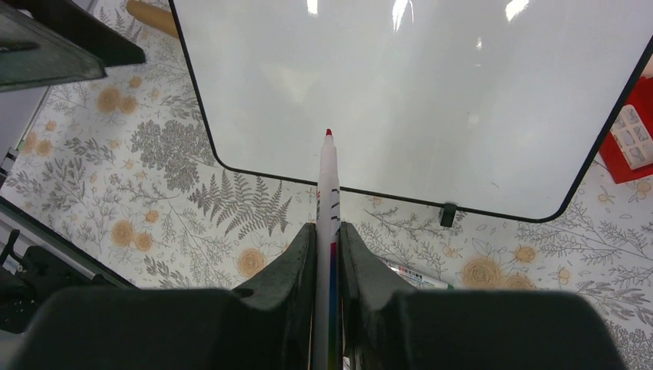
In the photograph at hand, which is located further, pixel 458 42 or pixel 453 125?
pixel 453 125

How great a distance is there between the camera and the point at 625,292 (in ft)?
1.174

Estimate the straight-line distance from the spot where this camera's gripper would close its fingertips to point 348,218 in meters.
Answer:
0.284

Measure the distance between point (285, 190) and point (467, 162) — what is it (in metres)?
0.233

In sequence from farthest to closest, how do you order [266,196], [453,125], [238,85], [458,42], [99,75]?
[266,196] → [238,85] → [453,125] → [458,42] → [99,75]

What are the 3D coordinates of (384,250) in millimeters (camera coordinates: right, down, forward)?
(69, 77, 416)

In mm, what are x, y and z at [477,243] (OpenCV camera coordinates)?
(176, 65, 396)

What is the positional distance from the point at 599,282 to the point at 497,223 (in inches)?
4.74

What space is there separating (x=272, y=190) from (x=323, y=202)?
0.324 metres

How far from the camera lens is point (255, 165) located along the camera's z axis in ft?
1.433

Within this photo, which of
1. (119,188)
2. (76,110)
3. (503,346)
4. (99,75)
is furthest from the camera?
(76,110)

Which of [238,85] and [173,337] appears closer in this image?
[173,337]

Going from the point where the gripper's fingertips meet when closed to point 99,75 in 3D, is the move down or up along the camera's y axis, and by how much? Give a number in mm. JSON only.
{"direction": "up", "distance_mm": 93}

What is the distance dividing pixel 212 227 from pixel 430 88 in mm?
339

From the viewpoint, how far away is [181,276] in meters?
0.470

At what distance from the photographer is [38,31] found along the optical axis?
0.201 metres

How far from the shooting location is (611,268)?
1.193ft

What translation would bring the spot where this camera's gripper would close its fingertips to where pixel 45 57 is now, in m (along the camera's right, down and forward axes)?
(-0.177, -0.100, 0.057)

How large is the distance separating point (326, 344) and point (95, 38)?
0.324m

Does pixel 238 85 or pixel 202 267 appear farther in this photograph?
pixel 202 267

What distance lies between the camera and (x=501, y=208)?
362 mm

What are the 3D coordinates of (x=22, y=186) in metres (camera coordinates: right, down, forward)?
(-0.514, -0.004, 0.552)

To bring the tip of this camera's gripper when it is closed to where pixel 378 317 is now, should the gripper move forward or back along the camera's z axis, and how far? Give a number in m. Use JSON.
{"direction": "back", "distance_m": 0.106}

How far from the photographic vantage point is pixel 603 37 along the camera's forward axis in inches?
9.66

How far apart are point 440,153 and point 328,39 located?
0.158m

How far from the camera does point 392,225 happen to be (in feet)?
1.374

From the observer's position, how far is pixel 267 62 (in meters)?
0.341
